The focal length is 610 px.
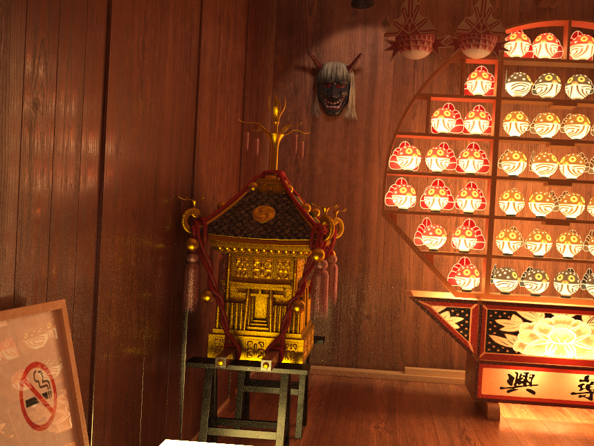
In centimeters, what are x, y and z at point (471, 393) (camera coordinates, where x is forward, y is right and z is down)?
(331, 97, 95)

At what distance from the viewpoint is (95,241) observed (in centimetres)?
173

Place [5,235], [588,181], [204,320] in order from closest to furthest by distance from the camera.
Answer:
[5,235] < [204,320] < [588,181]

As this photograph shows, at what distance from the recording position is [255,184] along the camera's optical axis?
2.52m

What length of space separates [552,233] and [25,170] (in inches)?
133

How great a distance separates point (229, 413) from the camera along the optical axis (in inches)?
123

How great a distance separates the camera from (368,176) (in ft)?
13.3

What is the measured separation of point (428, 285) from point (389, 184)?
0.72 meters

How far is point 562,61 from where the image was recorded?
10.8 feet

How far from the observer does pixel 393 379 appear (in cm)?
390

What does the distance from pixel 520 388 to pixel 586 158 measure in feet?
4.36

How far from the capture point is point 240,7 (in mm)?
3169

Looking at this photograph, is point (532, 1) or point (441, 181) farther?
point (532, 1)

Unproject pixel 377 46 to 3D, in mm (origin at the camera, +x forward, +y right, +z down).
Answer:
(4050, 538, -1172)

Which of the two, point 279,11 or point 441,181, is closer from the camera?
point 441,181

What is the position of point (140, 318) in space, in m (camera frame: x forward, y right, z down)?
(2.07, -0.52, 0.32)

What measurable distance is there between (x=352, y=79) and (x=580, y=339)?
2.13 meters

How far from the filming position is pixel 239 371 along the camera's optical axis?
2878mm

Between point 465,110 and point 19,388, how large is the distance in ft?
11.0

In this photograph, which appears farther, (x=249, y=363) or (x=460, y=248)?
(x=460, y=248)

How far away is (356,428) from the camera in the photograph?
295 cm

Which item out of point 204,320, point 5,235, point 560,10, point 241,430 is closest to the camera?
point 5,235

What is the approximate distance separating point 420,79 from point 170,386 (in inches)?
102
